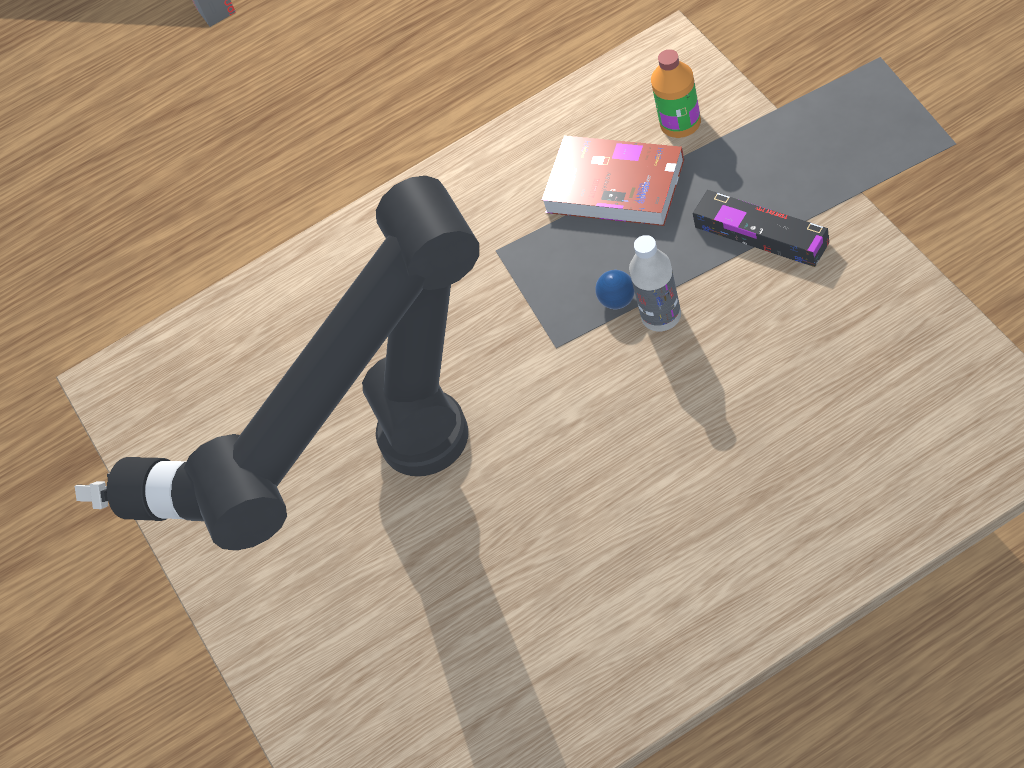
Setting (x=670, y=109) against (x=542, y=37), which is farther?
(x=542, y=37)

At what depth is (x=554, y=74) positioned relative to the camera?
3.98m

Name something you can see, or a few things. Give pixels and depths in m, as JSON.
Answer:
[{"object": "bottle", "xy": [654, 285], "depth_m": 2.609}]

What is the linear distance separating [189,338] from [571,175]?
2.055 feet

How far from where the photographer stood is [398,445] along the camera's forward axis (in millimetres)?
2571

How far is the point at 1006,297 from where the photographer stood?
3456mm

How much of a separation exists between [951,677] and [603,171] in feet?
3.31

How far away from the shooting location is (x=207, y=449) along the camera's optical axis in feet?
7.61

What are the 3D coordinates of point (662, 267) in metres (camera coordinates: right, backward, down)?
(0.206, -2.599, -0.160)

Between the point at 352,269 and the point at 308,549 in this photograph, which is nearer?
the point at 308,549

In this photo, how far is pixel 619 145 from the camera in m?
2.86

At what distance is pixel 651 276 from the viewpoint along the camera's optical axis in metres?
2.60

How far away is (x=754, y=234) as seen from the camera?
2717 mm

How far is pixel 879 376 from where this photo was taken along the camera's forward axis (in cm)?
258.5

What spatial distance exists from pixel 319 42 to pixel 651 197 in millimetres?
1594

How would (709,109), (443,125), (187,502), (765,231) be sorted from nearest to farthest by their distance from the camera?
1. (187,502)
2. (765,231)
3. (709,109)
4. (443,125)

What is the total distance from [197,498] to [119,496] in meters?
0.12

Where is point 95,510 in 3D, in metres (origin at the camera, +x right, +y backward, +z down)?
(-0.791, -3.601, 0.240)
